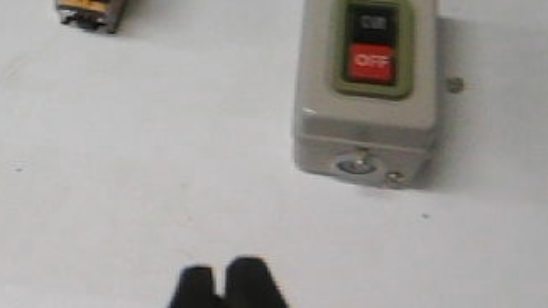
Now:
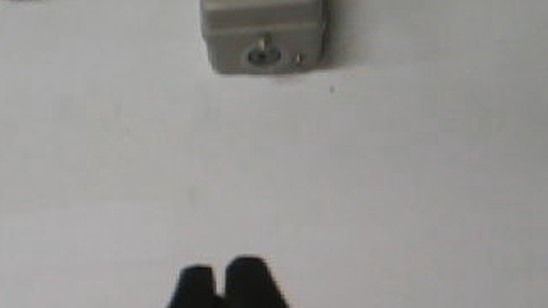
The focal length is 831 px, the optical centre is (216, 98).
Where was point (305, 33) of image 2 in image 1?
[409, 155]
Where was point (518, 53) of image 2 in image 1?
out of view
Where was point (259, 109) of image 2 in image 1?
[338, 224]
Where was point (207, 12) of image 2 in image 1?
[303, 113]
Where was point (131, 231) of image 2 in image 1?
out of view
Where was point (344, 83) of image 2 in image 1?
[437, 212]
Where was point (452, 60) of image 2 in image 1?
out of view
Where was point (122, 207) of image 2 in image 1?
out of view
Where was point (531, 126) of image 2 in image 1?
out of view
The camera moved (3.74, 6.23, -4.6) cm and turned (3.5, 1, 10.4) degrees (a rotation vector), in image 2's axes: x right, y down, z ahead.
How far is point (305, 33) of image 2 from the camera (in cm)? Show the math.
In image 1: (409, 155)
Lens distortion: small
With the camera's turn undone = (409, 155) rotated by (-3.5, -1, -10.4) degrees = (406, 171)
Shift in y = 171 - 33 = 138 px
Pixels from centre = 171 - 98 = 73 px
Depth = (focal length · move down - pixels from centre · move ahead) / shift = (831 · 6.23 - 73 · (-4.6)) / 138 = (5177.13 - (-335.8)) / 138 = 5512.93 / 138 = 39.9 cm
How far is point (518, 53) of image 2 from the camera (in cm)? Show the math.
In image 1: out of view, so can't triangulate
Depth ≈ 41.6 cm
